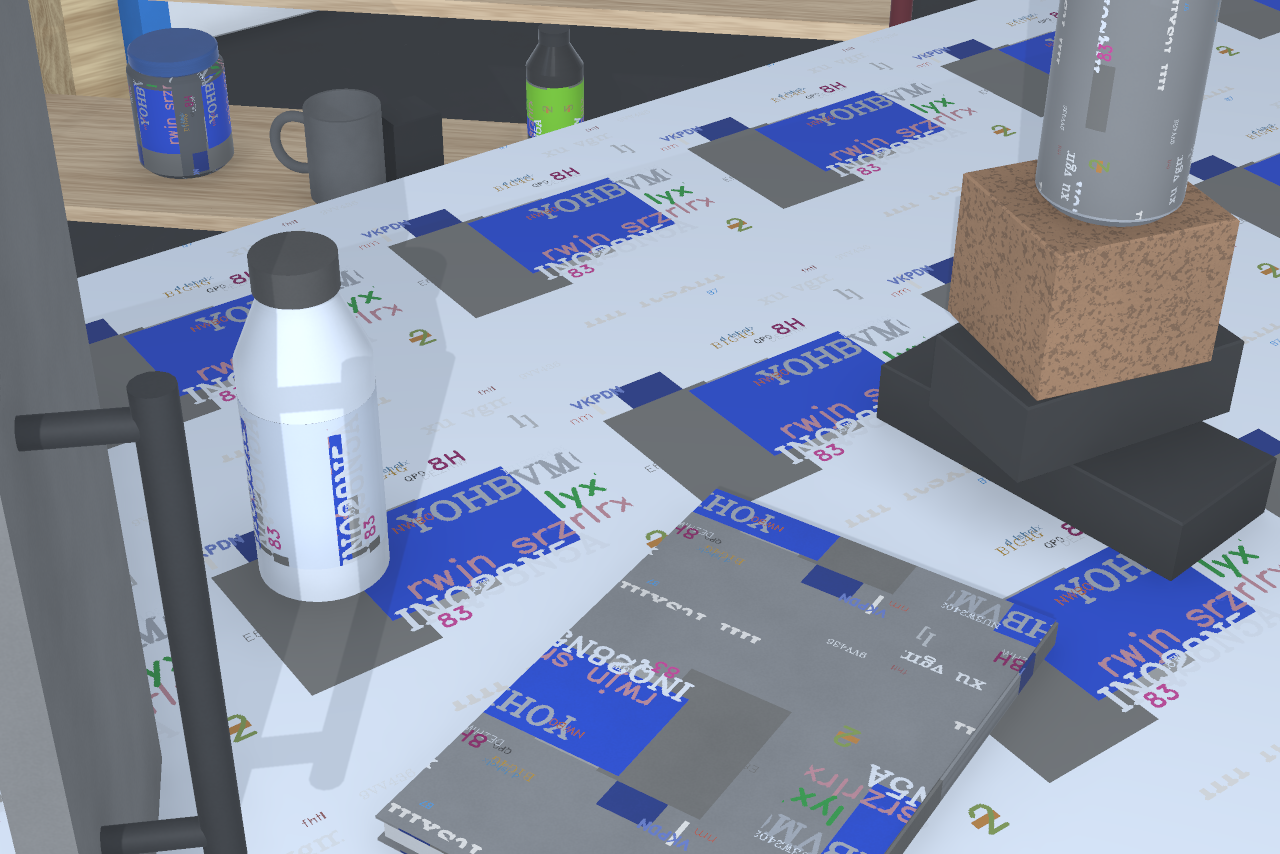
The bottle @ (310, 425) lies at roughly 26.5 in from the camera.
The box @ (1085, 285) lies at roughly 27.4 in from the camera.
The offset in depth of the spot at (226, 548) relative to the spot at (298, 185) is -43.7 in.
